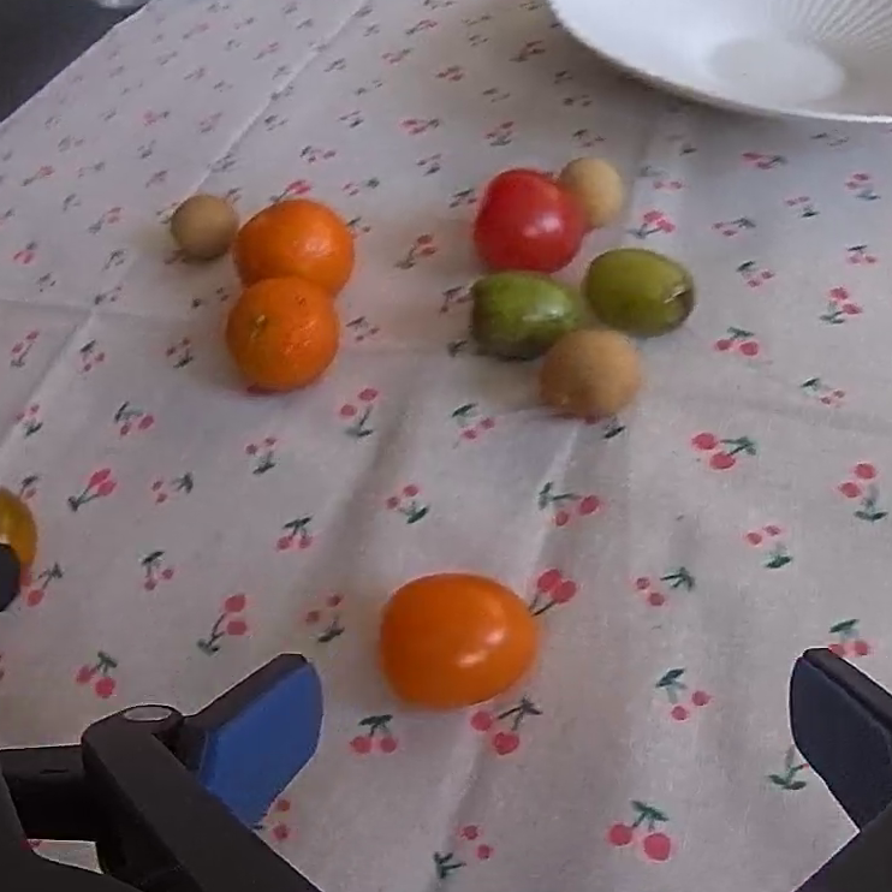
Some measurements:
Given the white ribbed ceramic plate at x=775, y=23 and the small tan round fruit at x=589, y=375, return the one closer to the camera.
small tan round fruit
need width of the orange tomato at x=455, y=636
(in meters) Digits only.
0.038
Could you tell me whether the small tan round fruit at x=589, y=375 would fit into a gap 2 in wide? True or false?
True
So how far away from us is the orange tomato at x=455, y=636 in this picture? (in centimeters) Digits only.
20.1
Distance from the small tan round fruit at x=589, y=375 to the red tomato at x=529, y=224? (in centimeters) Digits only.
7.1
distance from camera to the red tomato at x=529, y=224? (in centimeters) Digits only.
29.6
